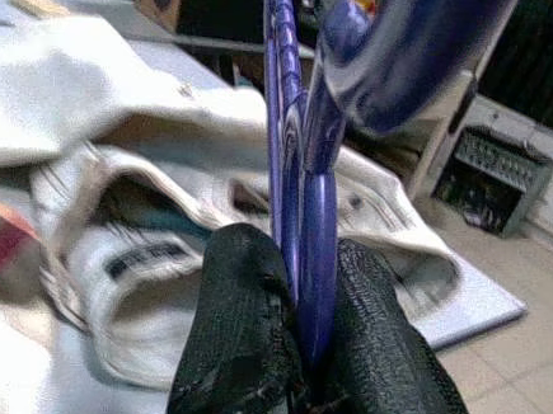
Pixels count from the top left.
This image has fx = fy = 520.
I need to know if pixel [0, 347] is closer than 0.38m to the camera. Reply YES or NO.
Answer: YES
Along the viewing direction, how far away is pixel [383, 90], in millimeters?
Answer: 50
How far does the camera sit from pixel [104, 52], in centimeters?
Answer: 39.2
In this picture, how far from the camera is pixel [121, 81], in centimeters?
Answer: 33.9
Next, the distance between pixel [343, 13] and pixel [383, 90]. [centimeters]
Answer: 1.5
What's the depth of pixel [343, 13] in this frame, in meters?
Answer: 0.060
